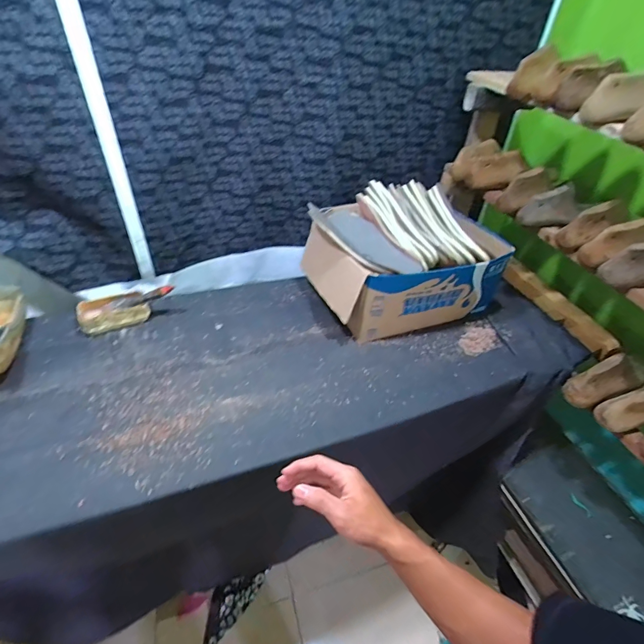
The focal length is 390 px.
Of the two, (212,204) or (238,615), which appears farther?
(238,615)

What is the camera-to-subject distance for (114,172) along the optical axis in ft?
2.750

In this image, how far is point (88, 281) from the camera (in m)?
0.989

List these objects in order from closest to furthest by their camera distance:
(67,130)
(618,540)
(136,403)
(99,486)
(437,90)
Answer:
(99,486) → (136,403) → (67,130) → (618,540) → (437,90)

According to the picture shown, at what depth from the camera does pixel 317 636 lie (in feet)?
3.899

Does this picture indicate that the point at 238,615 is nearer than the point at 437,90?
No

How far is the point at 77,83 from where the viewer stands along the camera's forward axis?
73.6cm

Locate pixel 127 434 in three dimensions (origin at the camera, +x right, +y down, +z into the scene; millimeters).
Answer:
(-316, 184, 635)

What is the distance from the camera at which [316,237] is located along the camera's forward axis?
860mm

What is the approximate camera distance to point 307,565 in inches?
50.01

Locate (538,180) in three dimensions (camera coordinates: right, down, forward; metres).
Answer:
(0.499, -0.326, 0.902)

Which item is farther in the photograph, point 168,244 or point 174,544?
point 168,244

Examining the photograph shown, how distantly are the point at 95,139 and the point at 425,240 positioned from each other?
70.8 centimetres

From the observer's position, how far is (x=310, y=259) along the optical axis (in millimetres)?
878

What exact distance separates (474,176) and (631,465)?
801 mm

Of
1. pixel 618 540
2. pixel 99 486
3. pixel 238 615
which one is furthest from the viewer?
pixel 238 615

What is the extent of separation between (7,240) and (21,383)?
35.1 cm

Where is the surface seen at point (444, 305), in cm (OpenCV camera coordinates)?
(26.5, -3.6, 84.4)

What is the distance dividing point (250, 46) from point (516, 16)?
727 mm

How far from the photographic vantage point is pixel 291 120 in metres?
0.953

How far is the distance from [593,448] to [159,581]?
112.9cm

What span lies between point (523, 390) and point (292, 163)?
78.3cm

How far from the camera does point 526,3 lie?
40.14 inches
